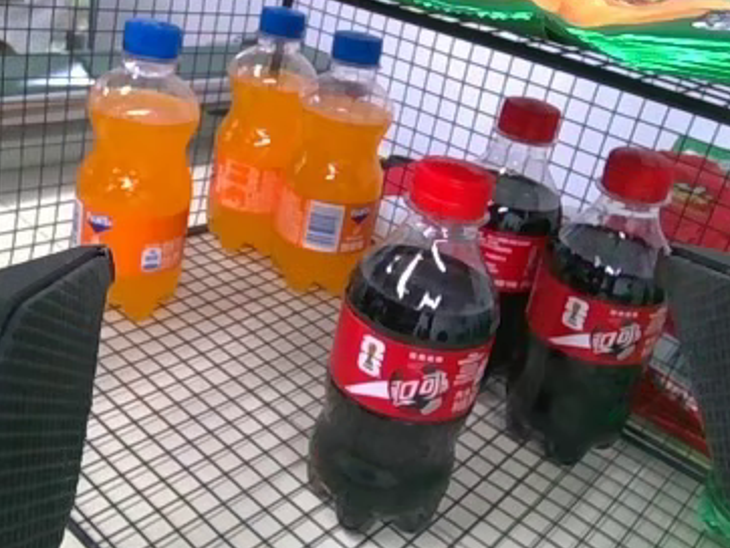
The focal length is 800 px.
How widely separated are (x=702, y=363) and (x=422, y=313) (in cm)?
19.8

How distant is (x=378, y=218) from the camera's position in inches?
21.19

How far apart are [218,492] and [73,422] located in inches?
10.59

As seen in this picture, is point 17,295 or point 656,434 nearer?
point 17,295

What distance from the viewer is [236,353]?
42.8 centimetres

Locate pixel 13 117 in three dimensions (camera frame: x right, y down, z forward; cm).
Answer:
(-23.2, -10.3, 50.5)

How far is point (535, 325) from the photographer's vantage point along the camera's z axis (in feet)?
1.258

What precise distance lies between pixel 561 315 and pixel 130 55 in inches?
9.36

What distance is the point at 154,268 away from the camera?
413mm

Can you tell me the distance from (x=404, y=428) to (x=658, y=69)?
0.538ft

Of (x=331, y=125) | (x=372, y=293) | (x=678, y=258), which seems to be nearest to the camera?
(x=678, y=258)

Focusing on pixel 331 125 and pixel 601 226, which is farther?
pixel 331 125

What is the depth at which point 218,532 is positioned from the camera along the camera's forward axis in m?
0.321

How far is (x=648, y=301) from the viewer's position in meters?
0.357

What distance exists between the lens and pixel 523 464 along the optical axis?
0.407 m

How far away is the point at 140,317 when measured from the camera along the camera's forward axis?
0.427m

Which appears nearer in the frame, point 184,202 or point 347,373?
point 347,373

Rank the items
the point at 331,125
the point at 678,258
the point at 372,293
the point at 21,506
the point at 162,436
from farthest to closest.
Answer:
the point at 331,125, the point at 162,436, the point at 372,293, the point at 678,258, the point at 21,506

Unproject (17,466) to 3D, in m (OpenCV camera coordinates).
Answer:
(-0.031, 0.017, 0.069)

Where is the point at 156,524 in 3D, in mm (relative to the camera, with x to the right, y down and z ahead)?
(-83, 100, 316)

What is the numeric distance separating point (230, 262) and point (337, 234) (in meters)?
0.085

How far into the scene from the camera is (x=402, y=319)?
29.4 centimetres

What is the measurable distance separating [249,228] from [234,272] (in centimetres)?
3.1
